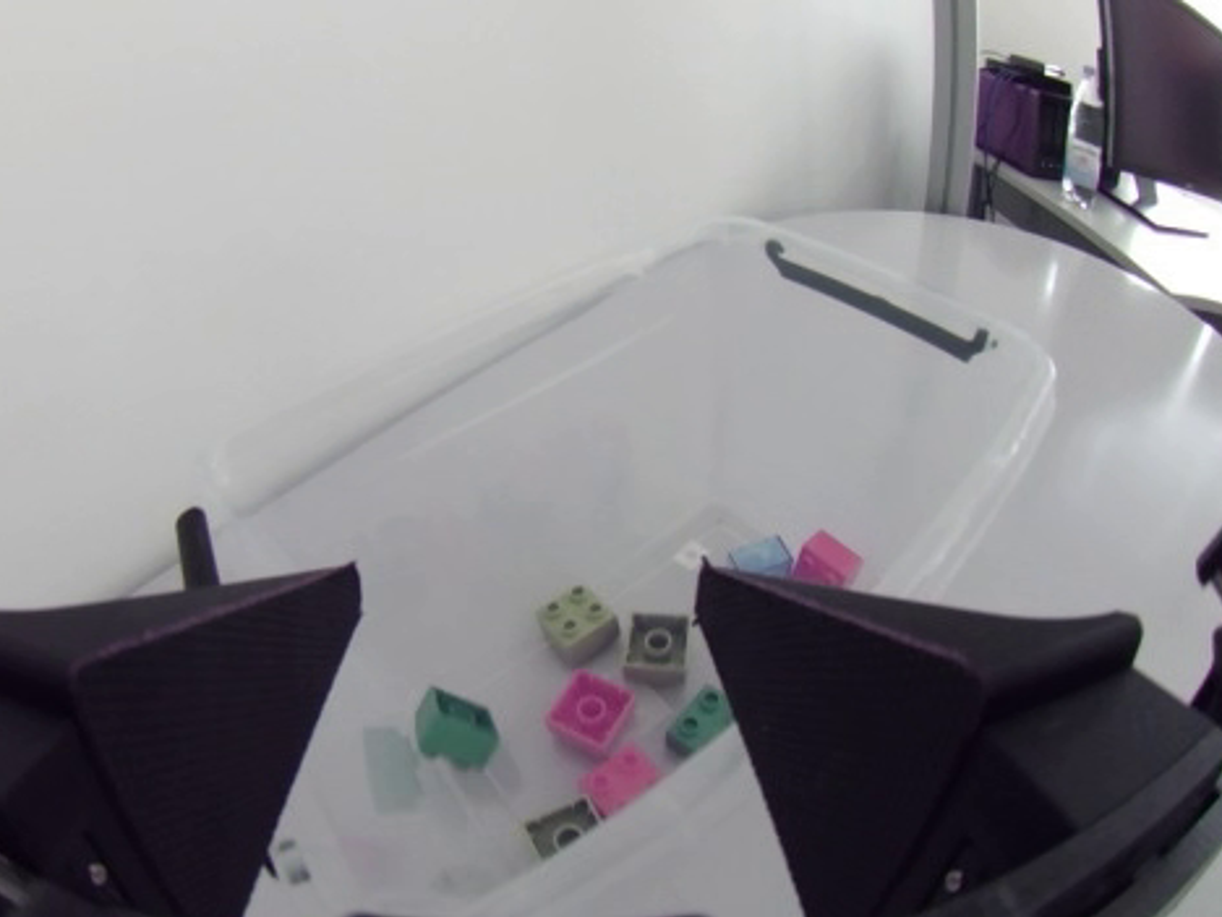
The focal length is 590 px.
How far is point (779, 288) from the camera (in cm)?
25.8
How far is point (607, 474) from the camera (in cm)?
28.8
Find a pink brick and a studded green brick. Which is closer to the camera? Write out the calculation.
Pink brick: pixel (622, 774), depth ≈ 22.2 cm
Studded green brick: pixel (578, 617), depth ≈ 28.9 cm
Depths: 22.2 < 28.9
Closer to the camera: pink brick
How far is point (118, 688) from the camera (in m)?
0.045
